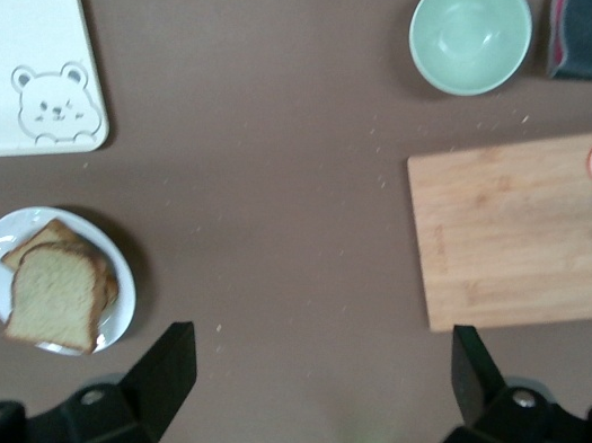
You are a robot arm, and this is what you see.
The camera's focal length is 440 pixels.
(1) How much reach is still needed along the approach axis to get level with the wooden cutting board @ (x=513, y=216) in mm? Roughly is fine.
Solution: The wooden cutting board: 359 mm.
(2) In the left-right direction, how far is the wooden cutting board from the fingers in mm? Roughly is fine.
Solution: 203 mm right, approximately.
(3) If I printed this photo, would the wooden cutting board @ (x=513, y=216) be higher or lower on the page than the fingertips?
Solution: In the photo, the wooden cutting board @ (x=513, y=216) appears higher than the fingertips.
